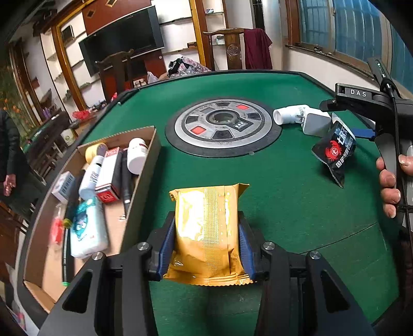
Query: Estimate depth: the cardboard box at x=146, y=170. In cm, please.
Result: 18.7 centimeters.
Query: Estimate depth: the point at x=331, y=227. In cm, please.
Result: 12.8 centimeters.
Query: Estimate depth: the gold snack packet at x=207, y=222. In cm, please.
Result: 9.6 centimeters.
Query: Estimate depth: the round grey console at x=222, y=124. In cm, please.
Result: 28.0 centimeters.
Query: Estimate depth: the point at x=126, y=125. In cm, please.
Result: 35.0 centimeters.
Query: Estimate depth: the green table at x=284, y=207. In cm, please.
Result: 15.9 centimeters.
